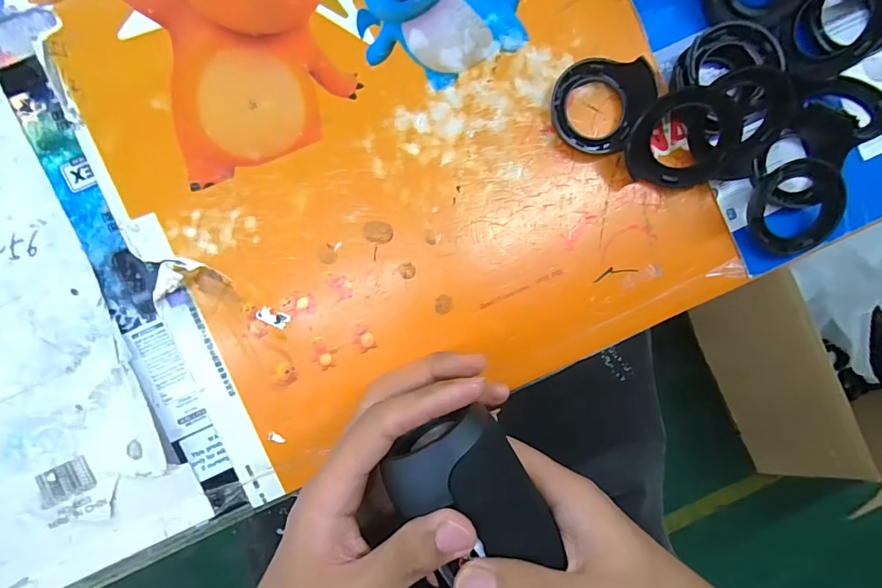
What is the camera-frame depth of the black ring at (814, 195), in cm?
30.7
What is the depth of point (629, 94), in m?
0.299
